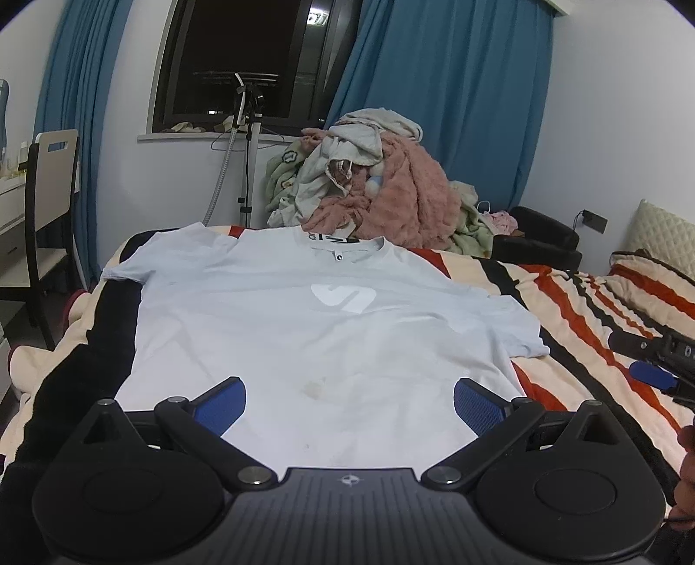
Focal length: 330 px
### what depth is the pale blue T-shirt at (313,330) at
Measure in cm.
In camera coordinates, the pale blue T-shirt at (313,330) has a depth of 41.8 centimeters.

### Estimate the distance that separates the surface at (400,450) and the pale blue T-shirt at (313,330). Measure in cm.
The estimated distance from the pale blue T-shirt at (313,330) to the surface at (400,450) is 19.7 centimeters.

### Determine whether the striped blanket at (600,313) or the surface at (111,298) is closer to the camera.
In this photo, of the striped blanket at (600,313) and the surface at (111,298), the one closer to the camera is the surface at (111,298).

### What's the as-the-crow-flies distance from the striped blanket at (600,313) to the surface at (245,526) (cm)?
The actual distance between the striped blanket at (600,313) and the surface at (245,526) is close to 104.5 centimeters.

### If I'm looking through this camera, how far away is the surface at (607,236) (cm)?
From where the picture was taken, the surface at (607,236) is about 133.9 centimeters away.

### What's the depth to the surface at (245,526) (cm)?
The distance between the lens and the surface at (245,526) is 4.5 centimeters.

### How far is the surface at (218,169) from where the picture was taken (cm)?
The picture puts the surface at (218,169) at a depth of 147.8 centimeters.

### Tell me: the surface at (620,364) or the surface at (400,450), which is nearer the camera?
Looking at the surface at (620,364) and the surface at (400,450), the camera sits closer to the surface at (400,450).

